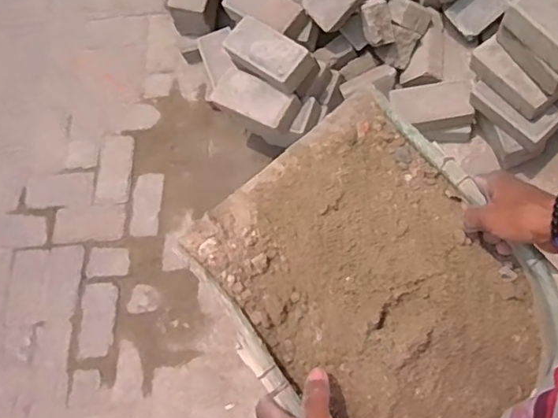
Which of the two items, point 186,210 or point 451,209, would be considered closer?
point 451,209

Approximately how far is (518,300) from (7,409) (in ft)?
4.535

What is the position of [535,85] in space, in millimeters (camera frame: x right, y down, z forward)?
(563, -271, 1152)

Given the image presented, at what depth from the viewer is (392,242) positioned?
55.4 cm

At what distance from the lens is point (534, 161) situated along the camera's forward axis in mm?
1329

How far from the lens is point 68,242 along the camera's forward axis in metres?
1.627

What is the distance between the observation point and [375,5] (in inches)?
52.60

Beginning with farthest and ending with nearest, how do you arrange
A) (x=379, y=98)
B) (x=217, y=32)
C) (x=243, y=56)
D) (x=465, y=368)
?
(x=217, y=32) > (x=243, y=56) > (x=379, y=98) > (x=465, y=368)

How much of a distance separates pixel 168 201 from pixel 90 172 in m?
0.256

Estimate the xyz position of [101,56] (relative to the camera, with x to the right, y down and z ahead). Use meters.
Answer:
(-0.518, -0.461, 1.762)

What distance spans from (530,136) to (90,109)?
4.073 feet

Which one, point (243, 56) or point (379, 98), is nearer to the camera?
point (379, 98)

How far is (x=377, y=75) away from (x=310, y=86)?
19.2cm

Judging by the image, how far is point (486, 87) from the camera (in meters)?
1.231

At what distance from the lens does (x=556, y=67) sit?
1076mm

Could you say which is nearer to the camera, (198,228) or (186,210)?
(198,228)

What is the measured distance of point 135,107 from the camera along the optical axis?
1.710 meters

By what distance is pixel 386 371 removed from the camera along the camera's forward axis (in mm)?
515

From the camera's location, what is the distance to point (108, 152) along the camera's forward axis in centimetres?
170.0

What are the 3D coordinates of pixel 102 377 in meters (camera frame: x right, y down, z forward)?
(-0.421, 0.411, 1.514)

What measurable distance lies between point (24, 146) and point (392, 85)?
1.066 metres

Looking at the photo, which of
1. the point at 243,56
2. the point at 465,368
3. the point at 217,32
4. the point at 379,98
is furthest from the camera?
the point at 217,32

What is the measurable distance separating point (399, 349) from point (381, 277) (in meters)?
0.070
